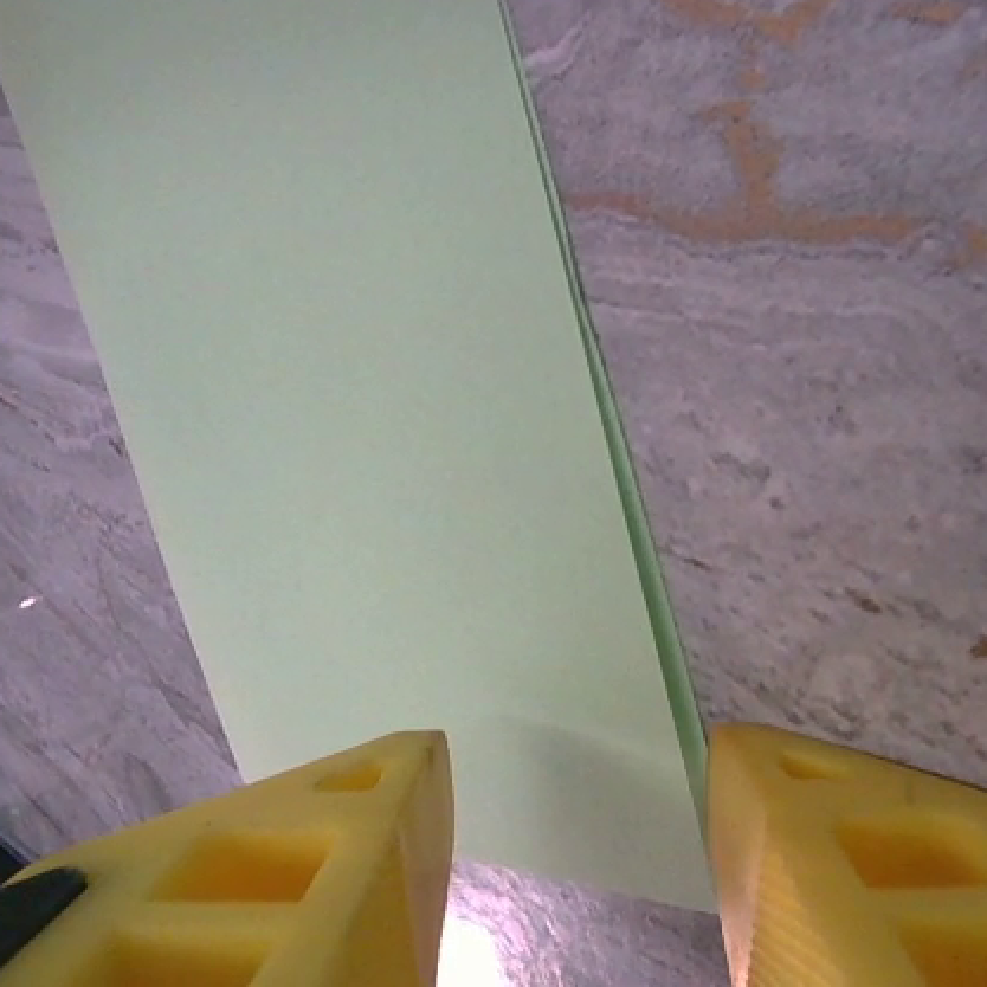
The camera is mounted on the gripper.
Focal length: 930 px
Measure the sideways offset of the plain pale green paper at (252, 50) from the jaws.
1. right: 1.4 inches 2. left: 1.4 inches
2
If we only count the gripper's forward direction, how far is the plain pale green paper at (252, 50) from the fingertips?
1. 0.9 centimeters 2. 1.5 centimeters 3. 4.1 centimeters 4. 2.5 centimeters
3
